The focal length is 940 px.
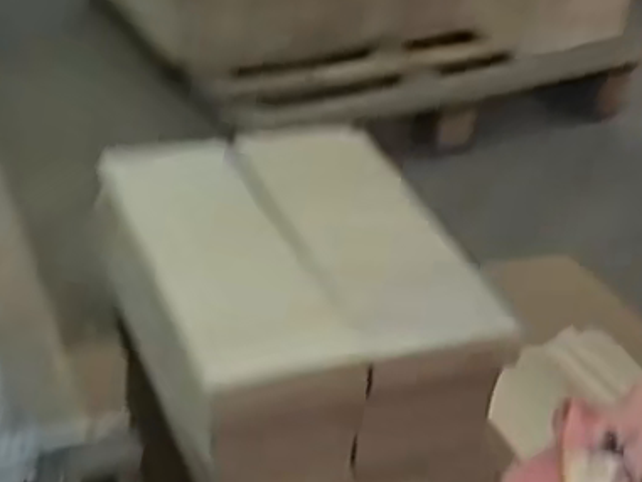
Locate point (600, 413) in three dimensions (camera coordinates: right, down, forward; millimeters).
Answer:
(102, 64, 348)

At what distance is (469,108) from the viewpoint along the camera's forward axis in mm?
2306

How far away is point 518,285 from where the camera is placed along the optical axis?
49.75 inches

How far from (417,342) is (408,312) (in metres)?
0.03

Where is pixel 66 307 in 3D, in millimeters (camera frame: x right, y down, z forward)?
(-364, 95, 1315)

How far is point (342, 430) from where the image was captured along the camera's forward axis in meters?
0.60

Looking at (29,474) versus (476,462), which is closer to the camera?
(29,474)

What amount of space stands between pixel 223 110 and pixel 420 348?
64.97 inches

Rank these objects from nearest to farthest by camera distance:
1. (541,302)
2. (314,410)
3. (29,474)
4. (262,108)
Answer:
1. (29,474)
2. (314,410)
3. (541,302)
4. (262,108)

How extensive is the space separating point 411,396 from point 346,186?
0.689 feet

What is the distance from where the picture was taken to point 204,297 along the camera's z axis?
57.1cm

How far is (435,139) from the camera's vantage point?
2265 mm

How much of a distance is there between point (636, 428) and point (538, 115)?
6.939 ft

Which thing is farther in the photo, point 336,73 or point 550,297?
point 336,73

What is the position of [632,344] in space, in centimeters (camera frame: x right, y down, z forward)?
(41.2, 14.0, 127.8)

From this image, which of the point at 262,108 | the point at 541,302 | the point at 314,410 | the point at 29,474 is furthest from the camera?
the point at 262,108

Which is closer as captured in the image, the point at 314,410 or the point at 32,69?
the point at 314,410

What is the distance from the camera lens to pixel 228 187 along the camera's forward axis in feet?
2.28

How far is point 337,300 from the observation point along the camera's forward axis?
59.3 centimetres

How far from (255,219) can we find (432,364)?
0.17 metres

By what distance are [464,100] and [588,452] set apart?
2.04 metres

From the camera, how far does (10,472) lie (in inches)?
19.61

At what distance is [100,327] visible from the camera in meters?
1.36
